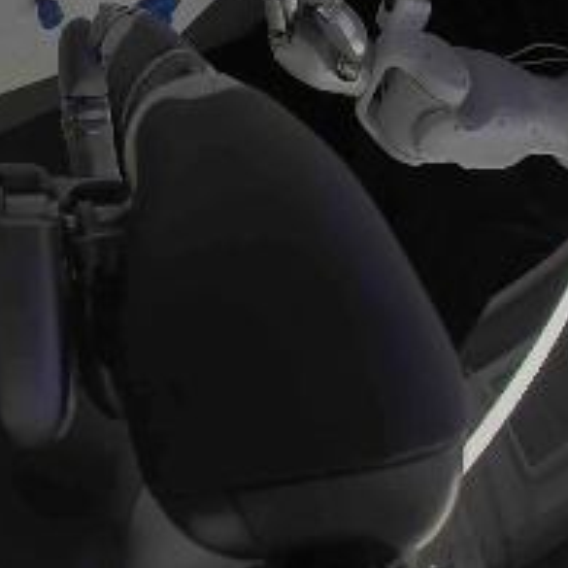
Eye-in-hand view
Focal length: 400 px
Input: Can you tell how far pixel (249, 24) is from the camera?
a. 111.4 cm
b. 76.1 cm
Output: b.
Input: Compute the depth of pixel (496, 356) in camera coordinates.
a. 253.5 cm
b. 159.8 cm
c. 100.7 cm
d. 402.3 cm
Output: a.
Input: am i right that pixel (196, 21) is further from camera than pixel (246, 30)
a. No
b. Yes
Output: a.
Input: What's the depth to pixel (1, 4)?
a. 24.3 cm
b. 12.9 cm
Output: b.
